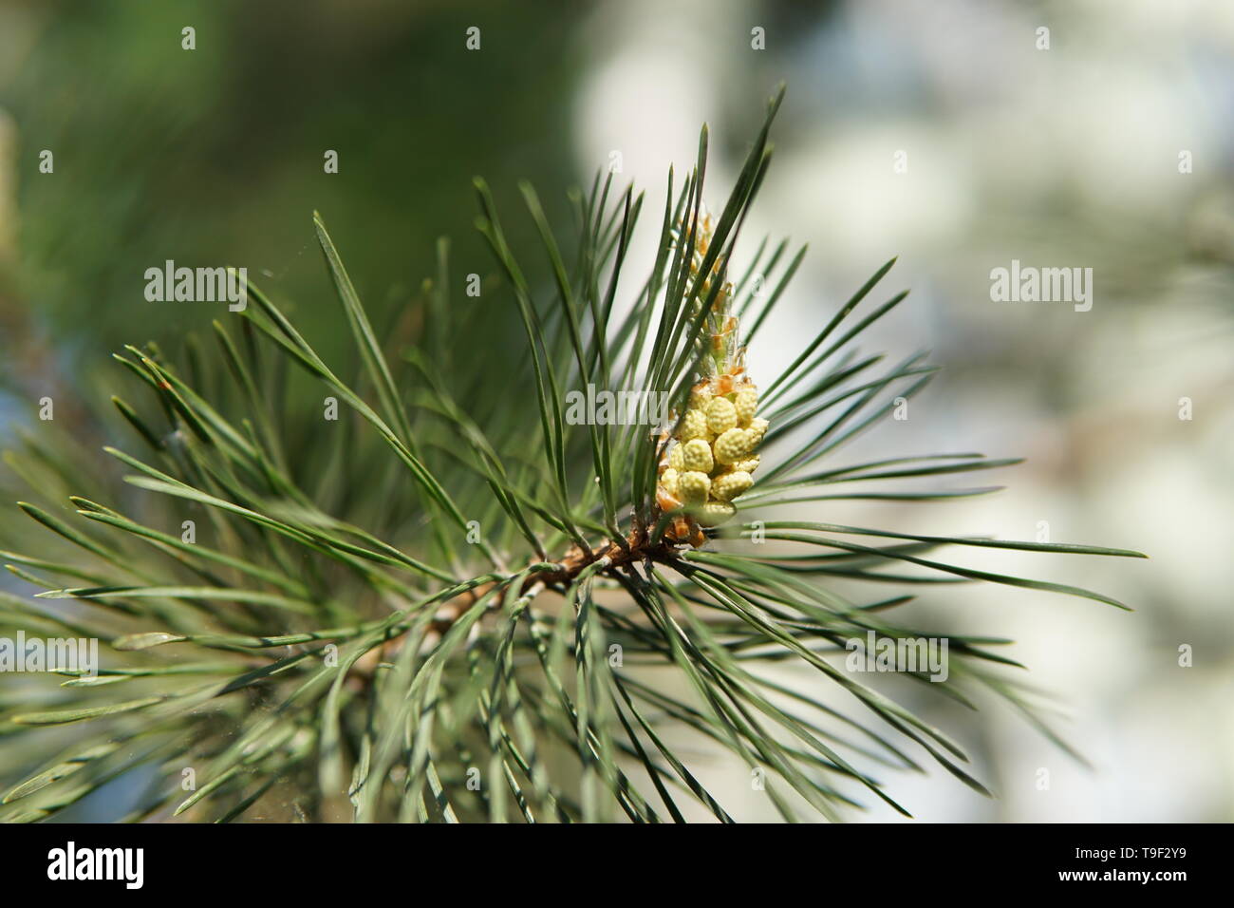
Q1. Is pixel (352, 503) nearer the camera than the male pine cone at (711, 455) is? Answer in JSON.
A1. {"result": false}

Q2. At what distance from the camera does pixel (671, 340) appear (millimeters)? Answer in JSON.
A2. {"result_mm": 126}

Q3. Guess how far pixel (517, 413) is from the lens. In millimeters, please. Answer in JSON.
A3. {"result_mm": 182}

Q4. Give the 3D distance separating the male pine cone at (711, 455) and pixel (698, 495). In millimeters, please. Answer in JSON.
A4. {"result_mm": 5}

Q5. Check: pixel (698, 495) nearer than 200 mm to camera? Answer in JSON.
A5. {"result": true}

